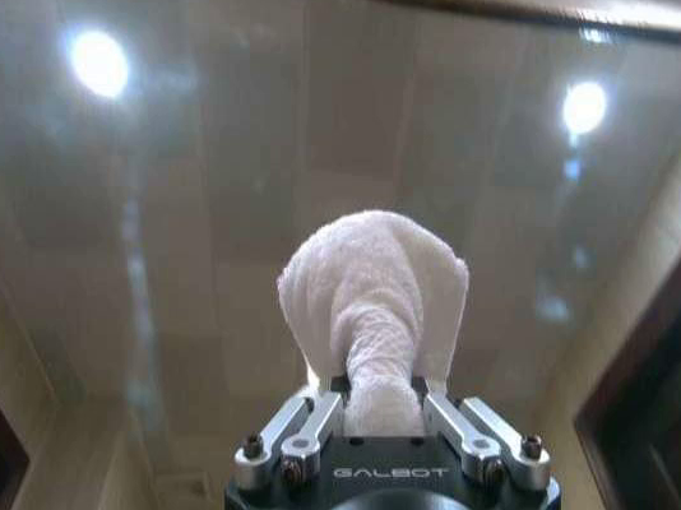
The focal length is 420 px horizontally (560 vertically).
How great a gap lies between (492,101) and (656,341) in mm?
739

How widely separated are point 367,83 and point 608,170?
73.5 cm

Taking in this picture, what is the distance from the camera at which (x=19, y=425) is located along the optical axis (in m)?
1.328

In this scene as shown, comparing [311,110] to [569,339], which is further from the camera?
[569,339]

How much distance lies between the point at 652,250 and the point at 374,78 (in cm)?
94.1

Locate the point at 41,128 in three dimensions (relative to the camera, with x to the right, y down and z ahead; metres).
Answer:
(-0.715, -0.228, 1.010)

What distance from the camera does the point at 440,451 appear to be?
133 mm

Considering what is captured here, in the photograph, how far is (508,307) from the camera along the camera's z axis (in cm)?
140.5

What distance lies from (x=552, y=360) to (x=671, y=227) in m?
0.578

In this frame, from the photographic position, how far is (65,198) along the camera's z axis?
1.107 m

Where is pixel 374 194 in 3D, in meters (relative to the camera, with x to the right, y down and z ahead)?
(0.097, -0.127, 1.145)

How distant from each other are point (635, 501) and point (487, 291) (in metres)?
0.680

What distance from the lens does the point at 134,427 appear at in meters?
1.617

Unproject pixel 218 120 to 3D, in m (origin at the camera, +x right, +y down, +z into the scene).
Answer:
(-0.295, -0.247, 1.019)

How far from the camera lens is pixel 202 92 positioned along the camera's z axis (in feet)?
3.226

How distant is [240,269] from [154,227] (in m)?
0.251

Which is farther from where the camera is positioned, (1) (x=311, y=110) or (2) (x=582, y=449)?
(2) (x=582, y=449)

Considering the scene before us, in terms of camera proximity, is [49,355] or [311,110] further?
[49,355]

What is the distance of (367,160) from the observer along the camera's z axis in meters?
1.093

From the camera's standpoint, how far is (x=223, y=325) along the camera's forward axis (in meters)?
1.370

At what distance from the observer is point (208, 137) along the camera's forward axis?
1.040 m
